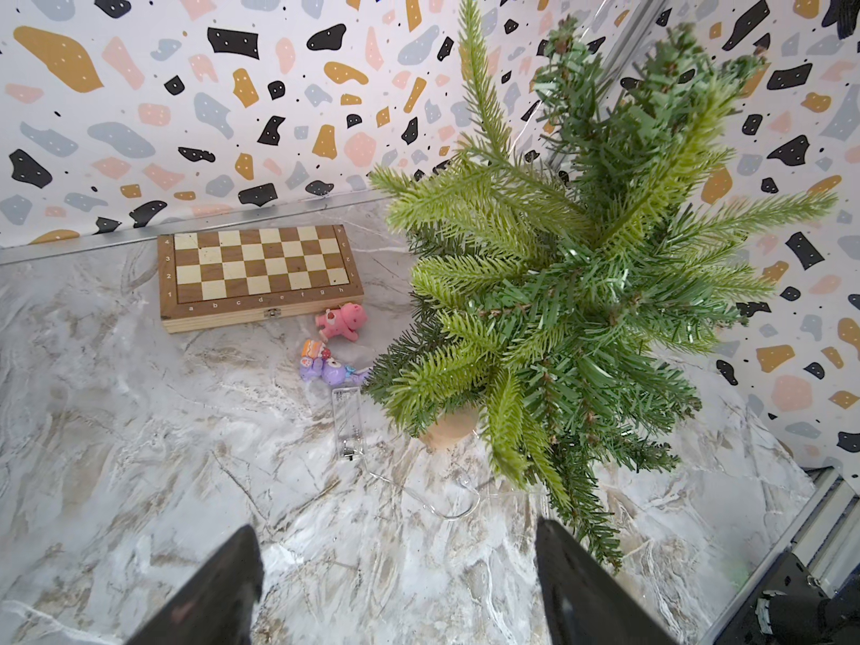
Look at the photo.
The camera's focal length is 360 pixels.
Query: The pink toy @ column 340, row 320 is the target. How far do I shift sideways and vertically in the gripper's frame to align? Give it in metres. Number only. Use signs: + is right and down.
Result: [-0.079, 0.106]
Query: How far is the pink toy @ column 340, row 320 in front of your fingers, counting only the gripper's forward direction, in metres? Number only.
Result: 0.363
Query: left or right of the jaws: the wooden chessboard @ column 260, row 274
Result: left
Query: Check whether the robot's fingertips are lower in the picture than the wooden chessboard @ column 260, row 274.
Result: yes
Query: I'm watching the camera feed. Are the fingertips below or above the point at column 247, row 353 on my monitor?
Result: below
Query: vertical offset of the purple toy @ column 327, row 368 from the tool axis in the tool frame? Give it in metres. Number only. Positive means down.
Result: 0.138
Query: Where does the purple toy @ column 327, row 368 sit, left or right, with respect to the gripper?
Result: left
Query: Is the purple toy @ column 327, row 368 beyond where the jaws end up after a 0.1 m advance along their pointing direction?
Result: yes
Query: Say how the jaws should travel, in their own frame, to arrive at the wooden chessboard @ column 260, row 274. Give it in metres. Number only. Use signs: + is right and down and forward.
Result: [-0.180, 0.055, 0.383]
